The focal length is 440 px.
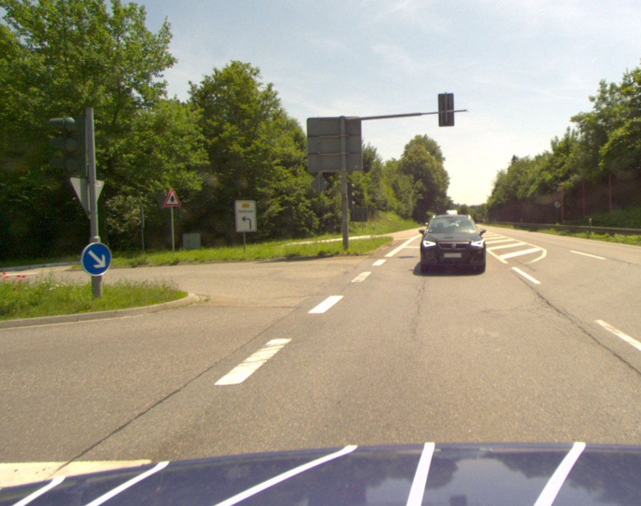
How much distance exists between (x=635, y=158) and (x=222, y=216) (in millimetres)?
29982

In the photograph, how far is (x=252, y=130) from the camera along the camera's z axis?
125 ft

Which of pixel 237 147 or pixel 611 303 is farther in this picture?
pixel 237 147

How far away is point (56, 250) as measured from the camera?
120 ft

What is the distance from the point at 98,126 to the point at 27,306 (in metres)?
26.2

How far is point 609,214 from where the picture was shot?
29335 millimetres

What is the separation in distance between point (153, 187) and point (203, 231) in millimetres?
4888

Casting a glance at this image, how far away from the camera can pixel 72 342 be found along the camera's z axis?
7459 millimetres

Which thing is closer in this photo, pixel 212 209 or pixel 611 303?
pixel 611 303

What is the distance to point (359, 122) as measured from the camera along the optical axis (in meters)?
18.1

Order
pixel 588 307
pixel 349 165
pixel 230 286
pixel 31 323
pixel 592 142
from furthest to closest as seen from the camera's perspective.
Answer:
pixel 592 142
pixel 349 165
pixel 230 286
pixel 31 323
pixel 588 307

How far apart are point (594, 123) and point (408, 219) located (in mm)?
45700

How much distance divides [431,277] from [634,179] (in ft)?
86.8

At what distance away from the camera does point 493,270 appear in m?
12.1

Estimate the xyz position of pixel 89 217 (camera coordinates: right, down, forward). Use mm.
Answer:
(-14899, -2587, 35077)

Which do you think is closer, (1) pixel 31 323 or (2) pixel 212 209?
(1) pixel 31 323

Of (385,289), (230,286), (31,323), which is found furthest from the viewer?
(230,286)

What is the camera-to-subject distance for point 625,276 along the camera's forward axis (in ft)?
32.8

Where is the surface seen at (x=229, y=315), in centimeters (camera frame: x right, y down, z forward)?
(-138, 103, 815)

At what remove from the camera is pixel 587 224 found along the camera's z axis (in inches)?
1285

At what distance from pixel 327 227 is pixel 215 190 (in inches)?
429

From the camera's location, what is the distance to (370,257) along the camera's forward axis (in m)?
17.3

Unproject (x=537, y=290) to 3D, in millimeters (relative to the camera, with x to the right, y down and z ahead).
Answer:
(4599, 813, 8676)
